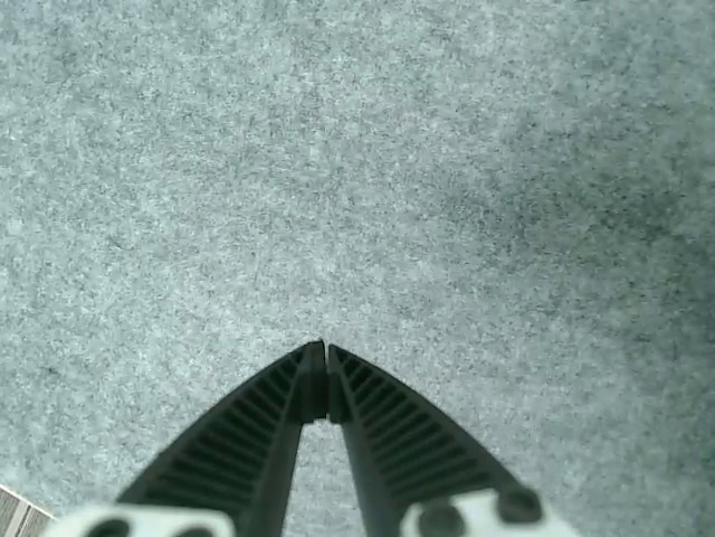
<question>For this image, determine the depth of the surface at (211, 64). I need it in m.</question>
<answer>0.252</answer>
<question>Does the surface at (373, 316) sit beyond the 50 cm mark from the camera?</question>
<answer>no</answer>
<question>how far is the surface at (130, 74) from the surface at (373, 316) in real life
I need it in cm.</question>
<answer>17.4</answer>
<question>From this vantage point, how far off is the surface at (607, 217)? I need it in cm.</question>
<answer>23.7</answer>
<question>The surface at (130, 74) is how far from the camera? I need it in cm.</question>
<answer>25.7</answer>
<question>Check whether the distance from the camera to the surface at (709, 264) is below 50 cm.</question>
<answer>yes</answer>
